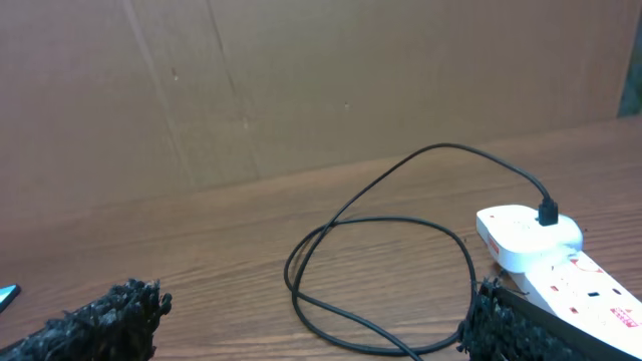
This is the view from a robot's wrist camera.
Give me the in-plane correction for aiming the gripper at the strip at 594,298. Answer in inches.
=> 8.4 to the right / 4.6 down
